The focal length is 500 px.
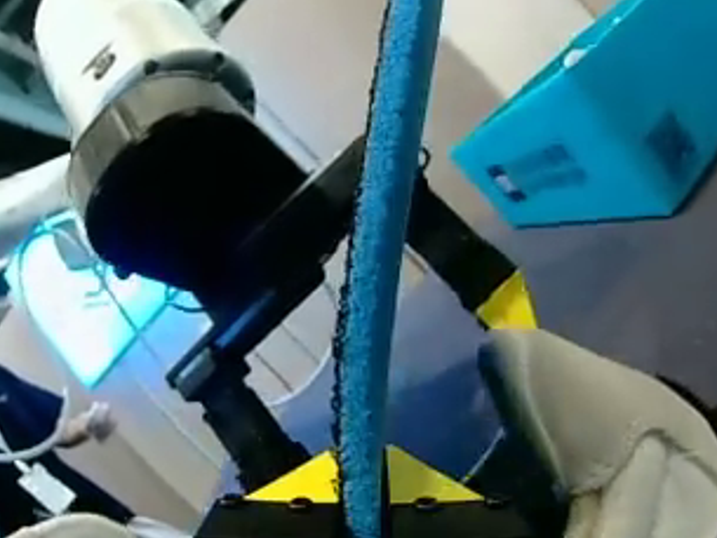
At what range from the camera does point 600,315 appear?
315mm

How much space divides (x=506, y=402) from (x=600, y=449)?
24 mm

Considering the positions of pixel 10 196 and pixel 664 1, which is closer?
pixel 664 1

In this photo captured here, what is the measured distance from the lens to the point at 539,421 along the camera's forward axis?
0.091m

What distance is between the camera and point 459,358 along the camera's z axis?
466mm

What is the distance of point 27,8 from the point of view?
3.866 metres

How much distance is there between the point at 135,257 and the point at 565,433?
0.139 m

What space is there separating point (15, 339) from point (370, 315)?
2505 millimetres

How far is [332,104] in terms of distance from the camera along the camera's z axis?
1.824 meters

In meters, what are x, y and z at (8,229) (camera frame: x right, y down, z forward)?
(-0.429, -0.049, 0.495)

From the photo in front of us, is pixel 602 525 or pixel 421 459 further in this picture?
pixel 421 459

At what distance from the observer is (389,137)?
7.9 cm

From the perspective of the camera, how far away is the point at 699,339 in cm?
21.1

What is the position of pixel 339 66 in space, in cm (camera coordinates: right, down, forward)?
(-7.2, -75.8, 175.1)

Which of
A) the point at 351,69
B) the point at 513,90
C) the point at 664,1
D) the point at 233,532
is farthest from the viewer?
the point at 351,69

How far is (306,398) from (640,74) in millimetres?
722

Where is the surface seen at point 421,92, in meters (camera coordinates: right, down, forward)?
(0.010, -0.029, 0.078)

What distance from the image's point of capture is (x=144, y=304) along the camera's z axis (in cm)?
174.4

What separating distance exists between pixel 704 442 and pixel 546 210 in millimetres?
479

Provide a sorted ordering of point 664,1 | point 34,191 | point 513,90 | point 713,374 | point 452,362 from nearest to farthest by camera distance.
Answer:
point 713,374
point 664,1
point 452,362
point 34,191
point 513,90

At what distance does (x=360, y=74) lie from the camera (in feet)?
5.702

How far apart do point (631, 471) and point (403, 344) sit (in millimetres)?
578
